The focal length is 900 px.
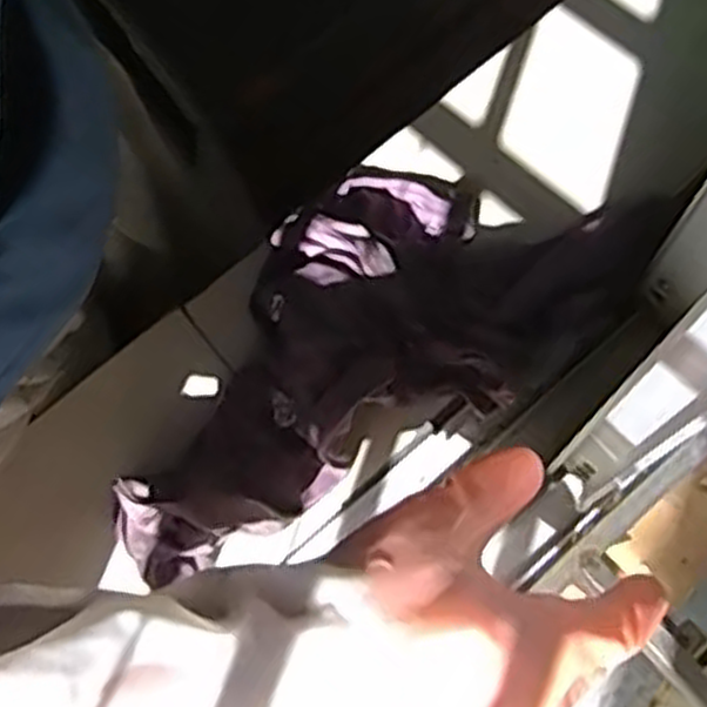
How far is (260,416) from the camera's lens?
466 millimetres

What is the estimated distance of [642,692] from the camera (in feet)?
6.105

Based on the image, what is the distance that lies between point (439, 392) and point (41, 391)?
20.4 cm

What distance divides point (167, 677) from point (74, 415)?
247 mm

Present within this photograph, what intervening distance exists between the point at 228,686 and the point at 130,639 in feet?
0.104

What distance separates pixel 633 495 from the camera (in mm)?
487

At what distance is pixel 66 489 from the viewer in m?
0.496

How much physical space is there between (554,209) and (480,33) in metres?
0.663

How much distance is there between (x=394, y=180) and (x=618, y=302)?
0.137 meters

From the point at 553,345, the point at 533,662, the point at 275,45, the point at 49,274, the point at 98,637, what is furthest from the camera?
the point at 275,45

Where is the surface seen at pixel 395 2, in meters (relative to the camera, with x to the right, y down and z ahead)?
(0.054, -0.445, 1.095)

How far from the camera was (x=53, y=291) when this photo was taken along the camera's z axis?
408mm

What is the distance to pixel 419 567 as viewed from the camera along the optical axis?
31.0 centimetres

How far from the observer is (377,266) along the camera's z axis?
0.459 m

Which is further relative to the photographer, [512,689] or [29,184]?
[29,184]

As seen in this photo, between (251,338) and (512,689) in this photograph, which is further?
(251,338)

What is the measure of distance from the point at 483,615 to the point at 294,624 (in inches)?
2.39

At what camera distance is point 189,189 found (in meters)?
0.620

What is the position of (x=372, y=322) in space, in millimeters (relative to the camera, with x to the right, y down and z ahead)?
(9, -17, 449)

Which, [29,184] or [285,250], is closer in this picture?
[29,184]

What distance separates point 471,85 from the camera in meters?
0.534

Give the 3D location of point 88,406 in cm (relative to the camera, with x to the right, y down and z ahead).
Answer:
(-14.6, 2.8, 49.7)

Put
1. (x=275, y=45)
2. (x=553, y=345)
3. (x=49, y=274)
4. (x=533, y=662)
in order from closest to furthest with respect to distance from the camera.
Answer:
(x=533, y=662)
(x=49, y=274)
(x=553, y=345)
(x=275, y=45)
